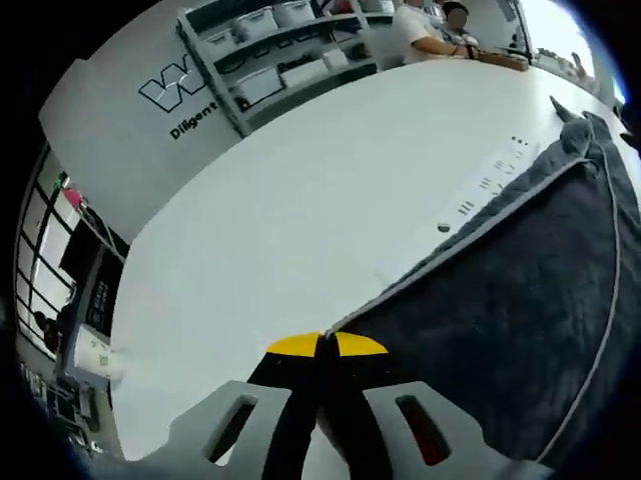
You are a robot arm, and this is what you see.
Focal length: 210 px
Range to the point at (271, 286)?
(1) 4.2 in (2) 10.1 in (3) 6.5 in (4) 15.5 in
3
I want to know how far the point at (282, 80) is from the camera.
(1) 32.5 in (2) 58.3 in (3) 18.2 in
2
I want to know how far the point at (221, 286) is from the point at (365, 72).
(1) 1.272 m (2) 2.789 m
2
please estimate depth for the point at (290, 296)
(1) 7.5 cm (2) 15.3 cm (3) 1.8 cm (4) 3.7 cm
2
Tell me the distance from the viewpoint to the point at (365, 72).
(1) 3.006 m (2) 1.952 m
2
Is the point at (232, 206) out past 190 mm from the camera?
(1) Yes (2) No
1
